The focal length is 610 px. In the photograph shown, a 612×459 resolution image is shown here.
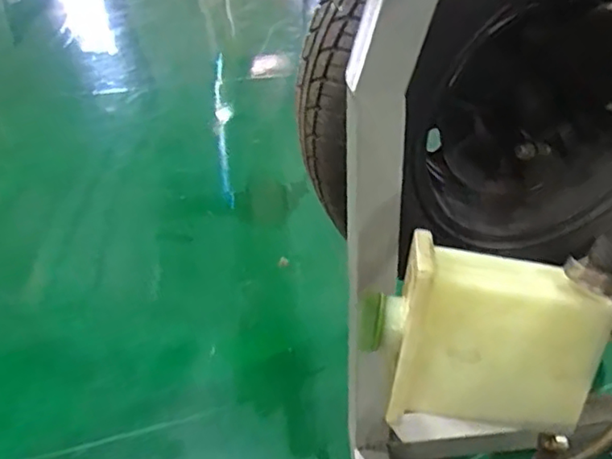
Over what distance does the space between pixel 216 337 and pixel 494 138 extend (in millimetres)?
595

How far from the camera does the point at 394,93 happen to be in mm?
469

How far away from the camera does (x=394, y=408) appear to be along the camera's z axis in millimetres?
419

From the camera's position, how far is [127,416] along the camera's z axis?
3.091 feet

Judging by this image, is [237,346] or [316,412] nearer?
[316,412]

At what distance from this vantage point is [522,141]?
80.8 centimetres

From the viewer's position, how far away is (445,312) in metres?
0.385

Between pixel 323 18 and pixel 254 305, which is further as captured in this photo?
pixel 254 305

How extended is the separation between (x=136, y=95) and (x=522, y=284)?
1772 millimetres

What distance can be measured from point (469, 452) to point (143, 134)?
1458 millimetres

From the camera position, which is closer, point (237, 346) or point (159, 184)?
point (237, 346)

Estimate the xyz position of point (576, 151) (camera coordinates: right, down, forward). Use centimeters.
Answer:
(36.1, -10.4, 80.9)

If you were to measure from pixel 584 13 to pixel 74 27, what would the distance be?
234.9cm

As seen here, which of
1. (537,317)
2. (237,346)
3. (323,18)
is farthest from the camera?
(237,346)

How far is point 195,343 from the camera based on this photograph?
1103mm

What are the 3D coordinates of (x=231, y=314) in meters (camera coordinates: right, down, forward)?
(-0.138, 0.157, 1.142)

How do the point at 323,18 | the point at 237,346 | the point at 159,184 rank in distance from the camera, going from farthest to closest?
the point at 159,184, the point at 237,346, the point at 323,18

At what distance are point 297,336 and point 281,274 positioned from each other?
159mm

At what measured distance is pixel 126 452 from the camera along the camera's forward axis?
2.941 feet

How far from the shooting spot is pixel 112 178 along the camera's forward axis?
6.205 feet

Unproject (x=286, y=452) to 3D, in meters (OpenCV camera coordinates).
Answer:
(-0.028, 0.319, 0.889)

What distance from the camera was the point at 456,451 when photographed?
730mm

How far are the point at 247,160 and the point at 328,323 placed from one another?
2.534 ft
